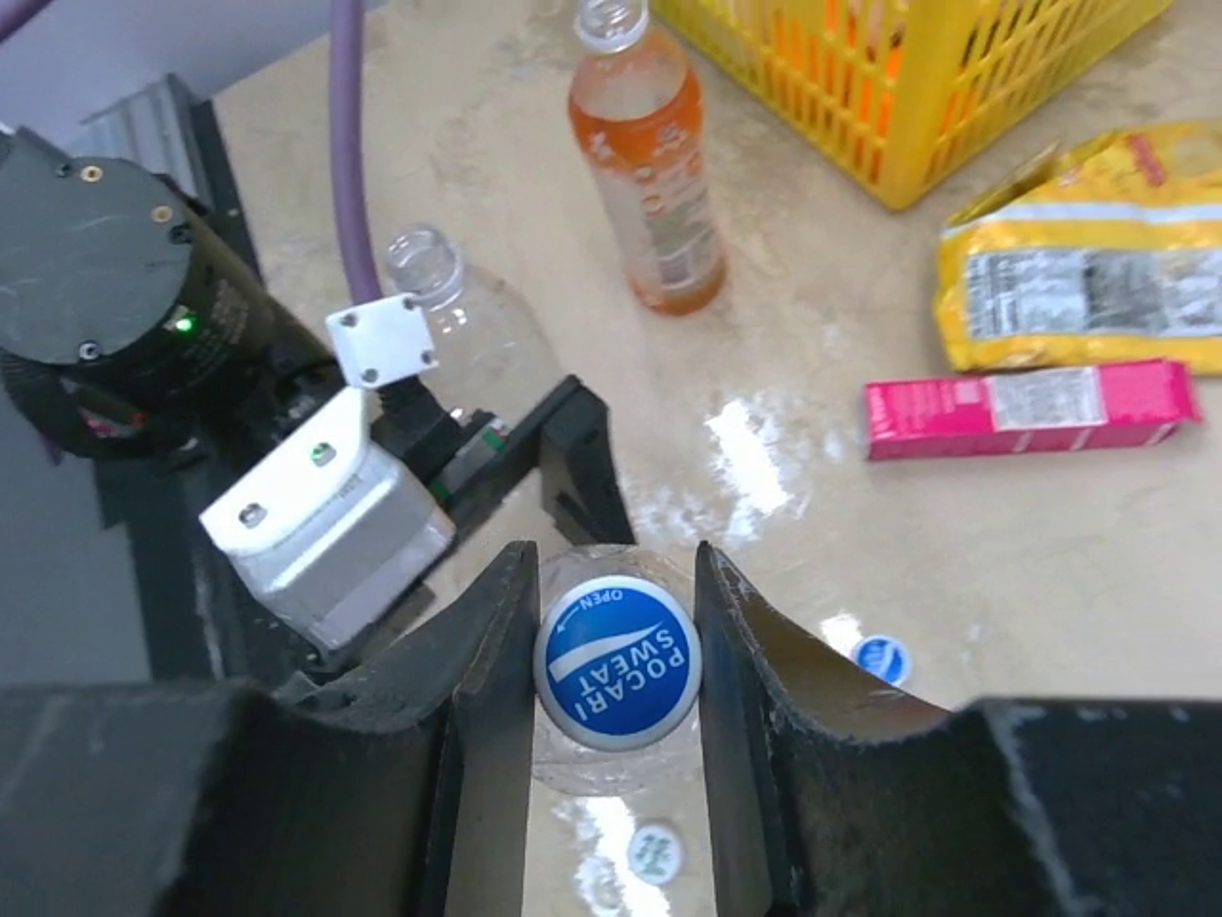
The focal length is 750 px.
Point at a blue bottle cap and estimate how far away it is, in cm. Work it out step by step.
Location: (617, 644)
Opposite edges: (618, 575), (618, 749)
Size in pixels = 749 - 575 = 174 px
True size ≈ 2.7 cm
Depth = focal length * true size / size in pixels = 750 * 2.7 / 174 = 11.6 cm
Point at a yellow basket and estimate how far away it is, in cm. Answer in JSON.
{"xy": [902, 86], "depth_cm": 37.9}
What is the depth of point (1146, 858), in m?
0.030
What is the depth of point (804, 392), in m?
0.465
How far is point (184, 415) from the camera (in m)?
0.221
